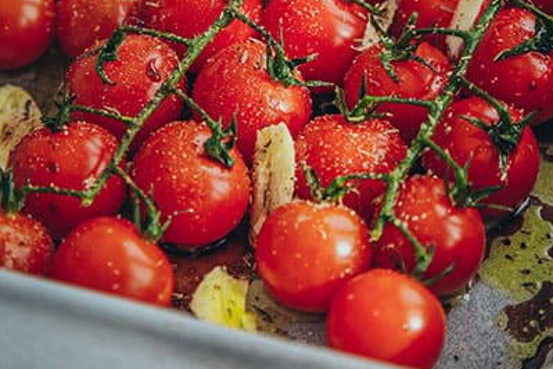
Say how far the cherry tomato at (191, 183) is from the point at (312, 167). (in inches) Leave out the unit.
1.2
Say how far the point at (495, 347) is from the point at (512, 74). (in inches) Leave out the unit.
2.8
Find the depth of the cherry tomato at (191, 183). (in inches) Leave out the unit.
17.5
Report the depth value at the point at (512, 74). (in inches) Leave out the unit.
18.6
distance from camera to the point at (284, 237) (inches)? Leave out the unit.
17.0
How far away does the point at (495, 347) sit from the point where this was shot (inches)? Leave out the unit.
17.4
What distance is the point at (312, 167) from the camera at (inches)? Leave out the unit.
17.8
